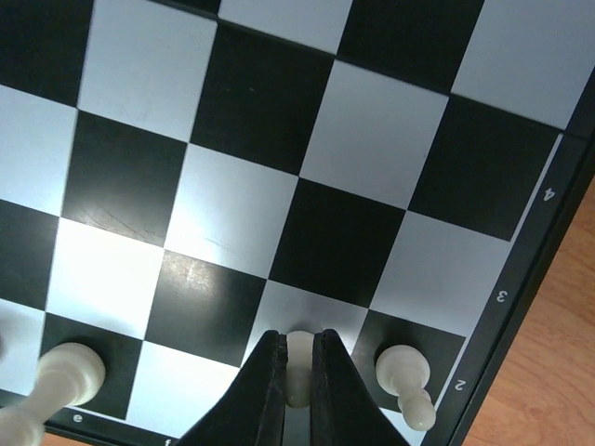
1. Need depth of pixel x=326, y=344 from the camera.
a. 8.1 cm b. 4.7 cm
a.
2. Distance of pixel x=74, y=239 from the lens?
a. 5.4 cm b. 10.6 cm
b.
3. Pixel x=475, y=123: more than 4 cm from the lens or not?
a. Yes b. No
a.
